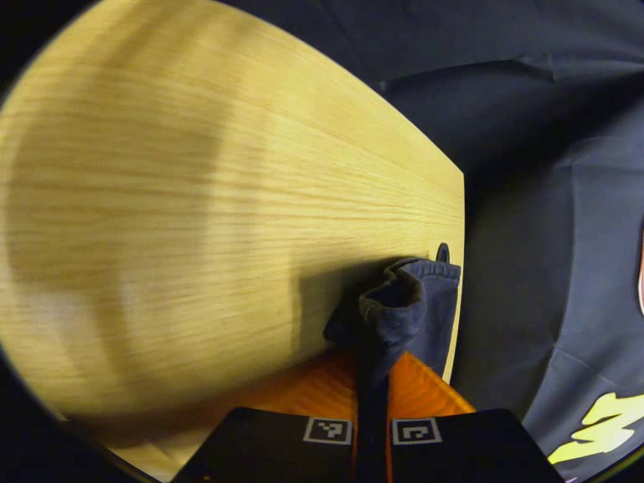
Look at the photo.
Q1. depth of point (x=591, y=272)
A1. 25.4 cm or so.

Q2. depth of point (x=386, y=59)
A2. 38.7 cm or so.

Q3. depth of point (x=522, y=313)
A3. 33.4 cm or so.

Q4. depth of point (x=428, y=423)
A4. 5.8 cm or so.

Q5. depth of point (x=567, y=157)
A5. 27.2 cm or so.

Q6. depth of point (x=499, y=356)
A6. 35.9 cm or so.

